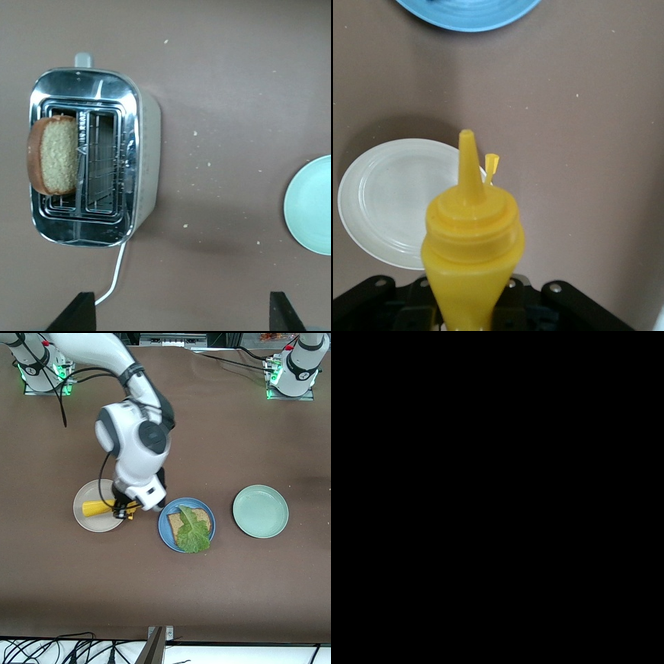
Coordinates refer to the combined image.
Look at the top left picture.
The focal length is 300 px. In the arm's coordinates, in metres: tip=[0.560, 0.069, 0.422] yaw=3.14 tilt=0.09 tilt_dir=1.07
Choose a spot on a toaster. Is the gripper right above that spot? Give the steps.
Toaster: pixel (142, 136)
Going straight down, the gripper lands at: (206, 181)
Error right in the picture ≈ -0.081 m
Error up in the picture ≈ 0.089 m
Picture right, in the arm's axes = (cos(yaw), sin(yaw)) = (cos(3.14), sin(3.14)) = (-1.000, 0.002)
Picture up, in the arm's axes = (-sin(yaw), cos(yaw)) = (-0.002, -1.000)
Move = error right × picture right + error up × picture up = -0.081 × (-1.000, 0.002) + 0.089 × (-0.002, -1.000) = (0.081, -0.089) m
Goal = tip + move = (0.560, 0.069) + (0.081, -0.089) = (0.641, -0.020) m
Length of the move = √(0.081² + (-0.089)²) = 0.120 m
Lined up (within 0.02 m)? 0.120 ≥ 0.02, so no
